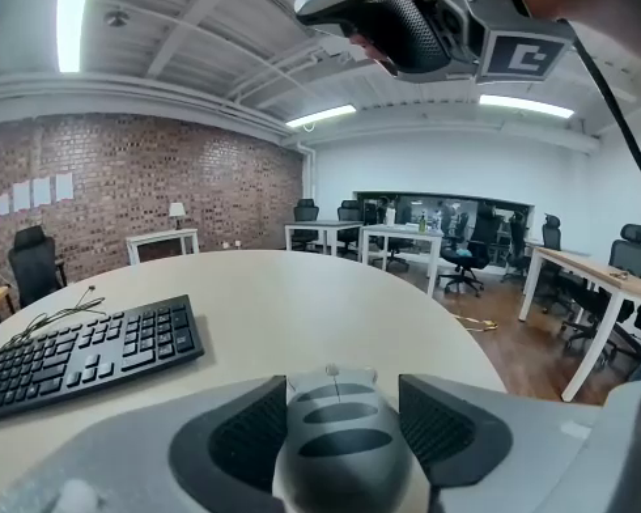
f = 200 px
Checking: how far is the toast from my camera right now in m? I can't tell, because I don't see any toast.
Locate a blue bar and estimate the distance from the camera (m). No blue bar in view, so I can't say.
